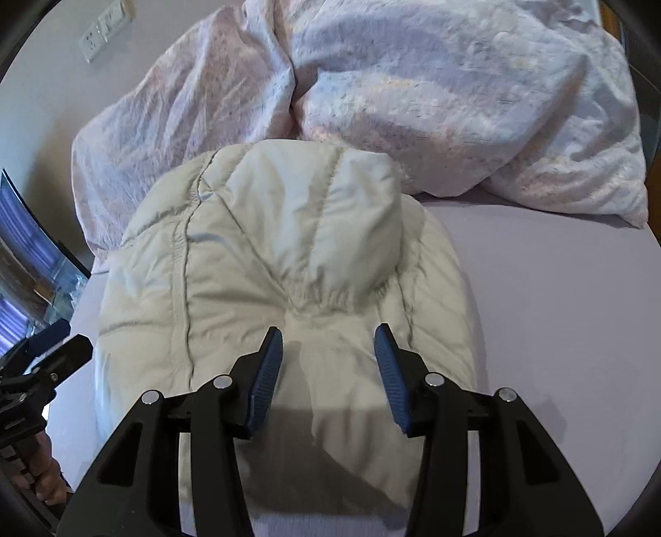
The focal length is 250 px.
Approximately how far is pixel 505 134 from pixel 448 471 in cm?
27.6

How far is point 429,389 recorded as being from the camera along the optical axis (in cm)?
7.0

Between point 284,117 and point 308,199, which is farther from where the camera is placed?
point 284,117

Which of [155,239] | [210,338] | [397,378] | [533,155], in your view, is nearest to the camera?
[397,378]

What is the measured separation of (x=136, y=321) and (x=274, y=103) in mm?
255

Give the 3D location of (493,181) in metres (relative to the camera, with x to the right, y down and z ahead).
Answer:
(0.191, -0.102, 0.242)

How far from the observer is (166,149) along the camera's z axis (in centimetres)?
26.1

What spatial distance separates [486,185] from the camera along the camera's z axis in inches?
10.11

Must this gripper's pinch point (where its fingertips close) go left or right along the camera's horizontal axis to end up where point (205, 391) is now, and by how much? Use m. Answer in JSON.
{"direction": "left", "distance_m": 0.041}

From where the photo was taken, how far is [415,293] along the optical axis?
0.134 meters

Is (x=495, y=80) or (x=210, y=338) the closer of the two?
(x=210, y=338)

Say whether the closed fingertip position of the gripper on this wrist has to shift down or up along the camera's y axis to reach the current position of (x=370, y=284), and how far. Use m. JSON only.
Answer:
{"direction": "up", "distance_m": 0.028}

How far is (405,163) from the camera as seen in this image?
0.247 meters

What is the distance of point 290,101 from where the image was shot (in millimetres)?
249

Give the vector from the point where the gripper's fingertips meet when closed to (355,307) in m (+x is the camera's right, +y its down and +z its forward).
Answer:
(0.012, -0.016, 0.003)

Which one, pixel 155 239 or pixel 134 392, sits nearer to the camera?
pixel 134 392

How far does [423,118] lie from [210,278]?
0.233 meters

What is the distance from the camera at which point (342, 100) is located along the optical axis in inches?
8.67

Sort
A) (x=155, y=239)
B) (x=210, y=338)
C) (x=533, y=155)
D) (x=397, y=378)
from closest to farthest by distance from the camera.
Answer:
(x=397, y=378) → (x=210, y=338) → (x=155, y=239) → (x=533, y=155)

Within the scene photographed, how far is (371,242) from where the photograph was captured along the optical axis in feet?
0.453

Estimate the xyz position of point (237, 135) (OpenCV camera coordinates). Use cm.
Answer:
(-11.3, -16.2, 26.6)

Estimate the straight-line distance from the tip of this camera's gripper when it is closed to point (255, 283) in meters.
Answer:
0.051

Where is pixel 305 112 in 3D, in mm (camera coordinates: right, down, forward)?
(-29, -177, 250)

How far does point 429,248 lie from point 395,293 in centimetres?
4.4

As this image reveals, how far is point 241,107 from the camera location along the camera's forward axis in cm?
24.9

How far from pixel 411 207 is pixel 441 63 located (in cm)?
16.6

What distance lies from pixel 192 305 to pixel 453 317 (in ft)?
0.459
